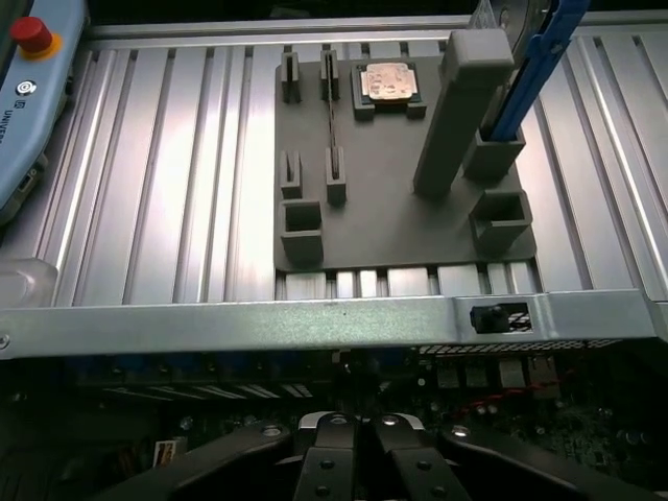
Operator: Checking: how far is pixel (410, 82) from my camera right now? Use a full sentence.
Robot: Pixel (410, 82) is at a depth of 15.0 in.
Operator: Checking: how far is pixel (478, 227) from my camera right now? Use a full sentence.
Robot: Pixel (478, 227) is at a depth of 12.9 in.
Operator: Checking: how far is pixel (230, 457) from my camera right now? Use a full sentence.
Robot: Pixel (230, 457) is at a depth of 3.4 in.
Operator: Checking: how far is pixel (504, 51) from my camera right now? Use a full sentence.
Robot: Pixel (504, 51) is at a depth of 8.7 in.
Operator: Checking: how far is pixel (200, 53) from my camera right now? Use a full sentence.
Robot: Pixel (200, 53) is at a depth of 17.0 in.
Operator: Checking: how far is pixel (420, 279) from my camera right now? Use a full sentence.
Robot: Pixel (420, 279) is at a depth of 12.7 in.
